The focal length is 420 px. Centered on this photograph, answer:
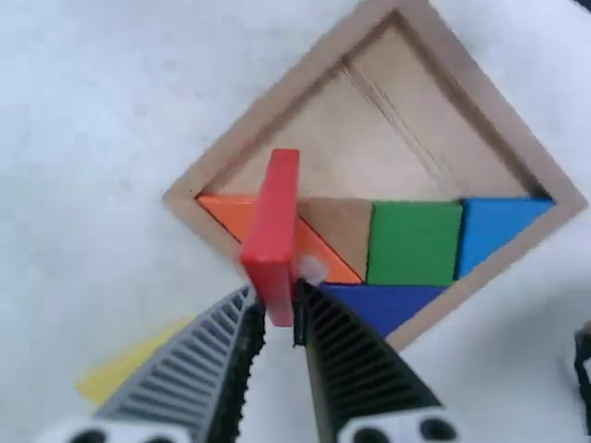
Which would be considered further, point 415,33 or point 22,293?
point 22,293

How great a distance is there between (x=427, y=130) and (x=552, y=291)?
0.095 metres

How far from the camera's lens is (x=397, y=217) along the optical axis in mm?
177

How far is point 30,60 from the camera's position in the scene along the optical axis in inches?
6.57

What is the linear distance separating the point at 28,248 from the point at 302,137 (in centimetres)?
13.7

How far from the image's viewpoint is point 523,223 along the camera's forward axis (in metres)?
0.175

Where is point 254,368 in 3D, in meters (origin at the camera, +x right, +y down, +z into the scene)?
(-0.020, 0.073, 0.209)

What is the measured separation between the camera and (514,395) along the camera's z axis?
0.207 m

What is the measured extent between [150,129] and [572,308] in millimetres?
203

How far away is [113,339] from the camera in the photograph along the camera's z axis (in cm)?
20.7

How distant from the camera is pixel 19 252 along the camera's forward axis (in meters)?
0.195

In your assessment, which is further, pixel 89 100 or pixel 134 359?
pixel 134 359

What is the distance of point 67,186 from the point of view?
0.183m

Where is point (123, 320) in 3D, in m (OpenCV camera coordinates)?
(-0.083, 0.048, 0.203)

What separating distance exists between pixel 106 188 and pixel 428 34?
0.476 feet

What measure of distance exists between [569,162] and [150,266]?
0.185 m

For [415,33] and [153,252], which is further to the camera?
[153,252]

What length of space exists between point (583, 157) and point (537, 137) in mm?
22

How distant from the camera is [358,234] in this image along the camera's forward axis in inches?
7.13

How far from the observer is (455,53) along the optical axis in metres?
0.158

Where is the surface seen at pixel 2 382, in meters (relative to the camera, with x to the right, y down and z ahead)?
(-0.155, 0.085, 0.220)
